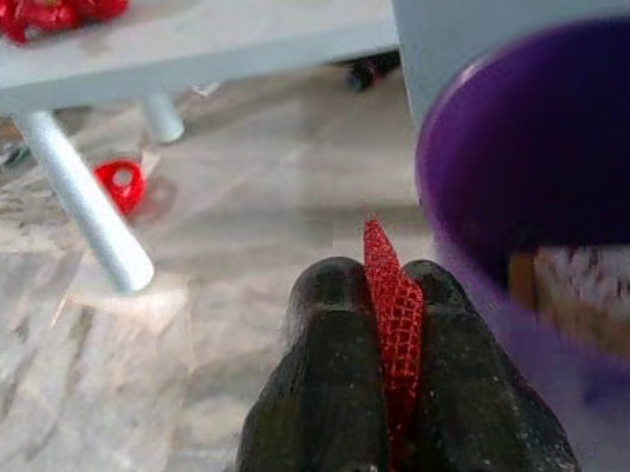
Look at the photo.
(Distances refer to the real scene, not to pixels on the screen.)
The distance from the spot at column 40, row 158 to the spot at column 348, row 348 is 91 centimetres.
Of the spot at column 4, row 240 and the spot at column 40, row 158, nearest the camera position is the spot at column 40, row 158.
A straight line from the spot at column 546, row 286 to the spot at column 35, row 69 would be 71 centimetres long.
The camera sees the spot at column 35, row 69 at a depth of 78 centimetres.
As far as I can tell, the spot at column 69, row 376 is 101 centimetres from the camera.
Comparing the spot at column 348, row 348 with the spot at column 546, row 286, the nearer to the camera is the spot at column 348, row 348.
